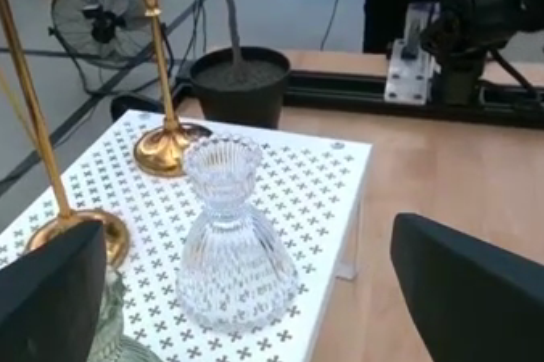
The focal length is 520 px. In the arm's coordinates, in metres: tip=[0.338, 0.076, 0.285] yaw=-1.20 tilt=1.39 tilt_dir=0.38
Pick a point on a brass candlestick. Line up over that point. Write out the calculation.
Brass candlestick: at (158, 148)
Where the gripper would land: below the image
Offset right in the image ≈ -0.052 m
Offset up in the image ≈ 0.258 m
Image right, in the arm's axes = (cos(yaw), sin(yaw)) = (cos(-1.20), sin(-1.20)) = (0.362, -0.932)
Image up, in the arm's axes = (-sin(yaw), cos(yaw)) = (0.932, 0.362)
Move = offset right × image right + offset up × image up = -0.052 × (0.362, -0.932) + 0.258 × (0.932, 0.362) = (0.222, 0.142) m
Goal = tip + move = (0.338, 0.076) + (0.222, 0.142) = (0.560, 0.218) m
Length of the move = √(0.222² + 0.142²) = 0.264 m
Already lined up (within 0.02 m)? 0.264 ≥ 0.02, so no
